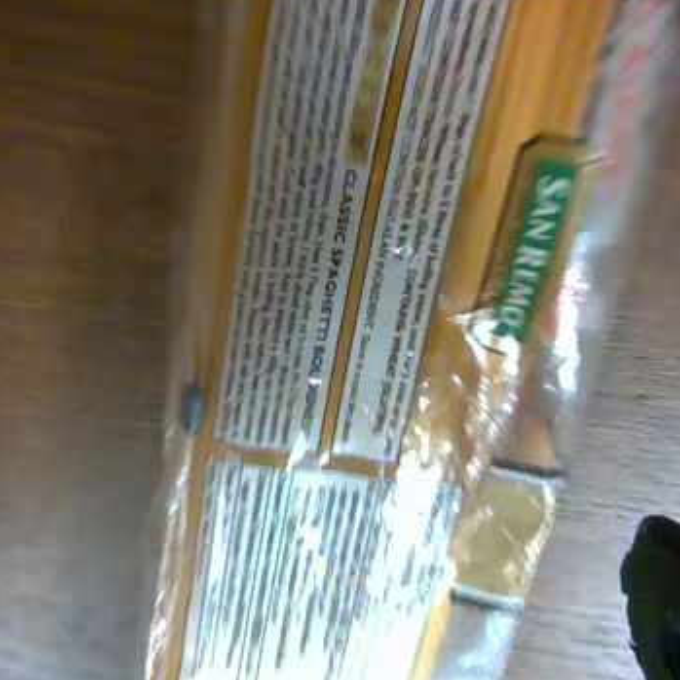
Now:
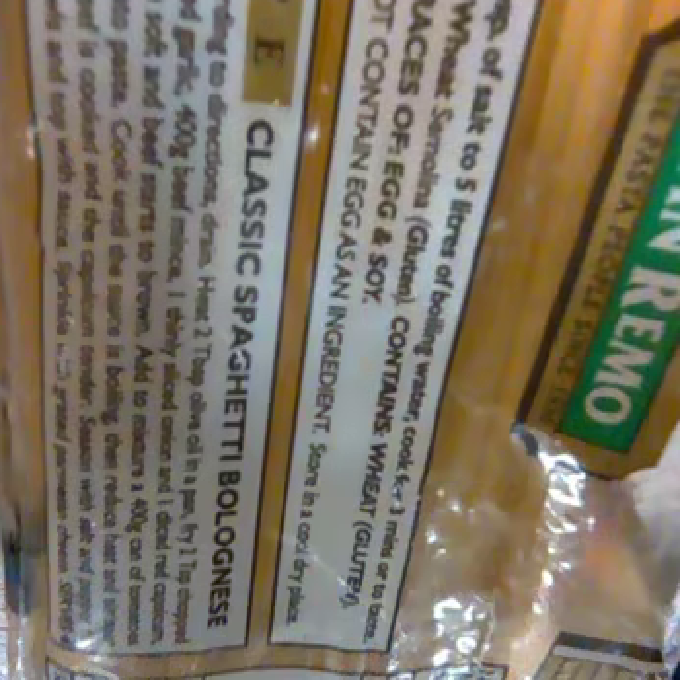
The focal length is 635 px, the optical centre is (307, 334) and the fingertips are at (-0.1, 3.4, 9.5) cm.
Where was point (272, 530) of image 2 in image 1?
[338, 382]
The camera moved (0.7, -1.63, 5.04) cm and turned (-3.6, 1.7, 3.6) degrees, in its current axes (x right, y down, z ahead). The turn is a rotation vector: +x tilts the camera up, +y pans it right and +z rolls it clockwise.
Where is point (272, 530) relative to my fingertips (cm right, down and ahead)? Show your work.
Match in image 1: (338, 382)
Lens distortion: small
With the camera's turn undone = (338, 382) rotated by (3.6, -1.7, -3.6) degrees = (321, 341)
Shift in y = 341 - 530 = -189 px
Pixels from centre = 341 - 334 = 7 px
Depth = (focal length · move down - pixels from centre · move ahead) / shift = (635 · (-1.63) - 7 · 5.04) / (-189) = (-1035.05 - 35.28) / (-189) = -1070.33 / (-189) = 5.7 cm
Right of the camera = (x - centre x) · depth / focal length = (272 - 307) · 5.7 / 635 = -0.3 cm
Down from the camera = (y - centre y) · depth / focal length = (530 - 334) · 5.7 / 635 = 1.8 cm
Offset = (right, down, depth) - fingertips = (-0.3, 1.8, 5.7) - (-0.1, 3.4, 9.5) = (-0.2, -1.6, -3.8) cm
If I closed now, would that point be between the fingertips? no
